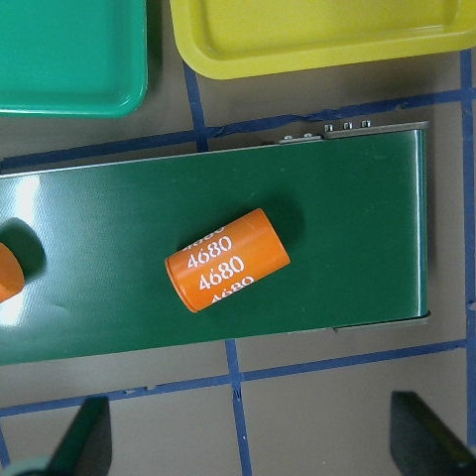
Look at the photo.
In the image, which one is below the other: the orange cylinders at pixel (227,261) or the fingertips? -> The fingertips
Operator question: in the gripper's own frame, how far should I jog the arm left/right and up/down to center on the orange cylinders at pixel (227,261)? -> 2mm to the left, then 22mm up
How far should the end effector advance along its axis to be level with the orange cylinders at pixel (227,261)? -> 172mm
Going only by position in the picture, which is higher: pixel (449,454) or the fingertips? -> The fingertips
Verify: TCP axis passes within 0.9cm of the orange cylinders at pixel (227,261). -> No
